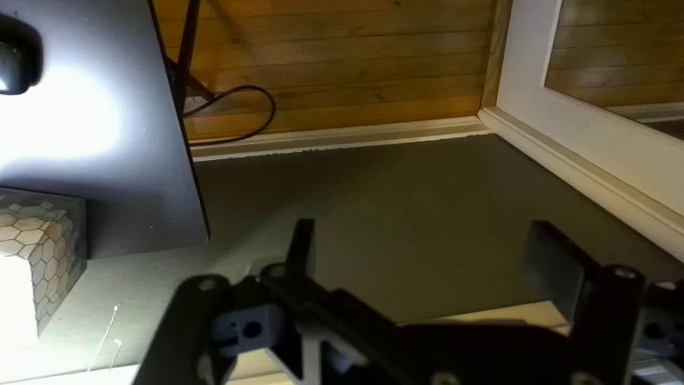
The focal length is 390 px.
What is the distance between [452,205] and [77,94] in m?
0.673

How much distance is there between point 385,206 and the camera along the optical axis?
0.832 meters

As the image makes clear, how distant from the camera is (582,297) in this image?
12.4cm

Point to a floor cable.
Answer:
(274, 108)

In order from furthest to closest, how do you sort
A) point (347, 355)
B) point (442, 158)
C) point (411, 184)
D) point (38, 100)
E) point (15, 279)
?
point (442, 158) > point (411, 184) > point (38, 100) > point (15, 279) > point (347, 355)

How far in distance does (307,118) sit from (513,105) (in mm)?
625

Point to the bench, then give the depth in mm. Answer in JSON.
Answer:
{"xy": [144, 208], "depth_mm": 520}

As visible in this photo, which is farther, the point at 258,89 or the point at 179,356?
the point at 258,89

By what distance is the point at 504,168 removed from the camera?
999 millimetres

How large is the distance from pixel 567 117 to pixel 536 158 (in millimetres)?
119

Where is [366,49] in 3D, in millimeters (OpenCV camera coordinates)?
(66, -422, 1145)

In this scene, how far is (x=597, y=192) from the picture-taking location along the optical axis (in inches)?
32.96

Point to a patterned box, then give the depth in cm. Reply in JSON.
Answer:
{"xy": [53, 256], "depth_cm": 43.4}

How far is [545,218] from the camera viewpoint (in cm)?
78.5

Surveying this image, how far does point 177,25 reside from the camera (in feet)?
3.391

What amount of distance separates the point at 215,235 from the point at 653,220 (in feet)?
2.665

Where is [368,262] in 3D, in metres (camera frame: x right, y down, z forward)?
(0.041, 0.116, 0.667)

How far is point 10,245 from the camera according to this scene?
0.393 m

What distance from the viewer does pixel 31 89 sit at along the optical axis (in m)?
0.434

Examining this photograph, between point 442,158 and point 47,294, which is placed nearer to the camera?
point 47,294
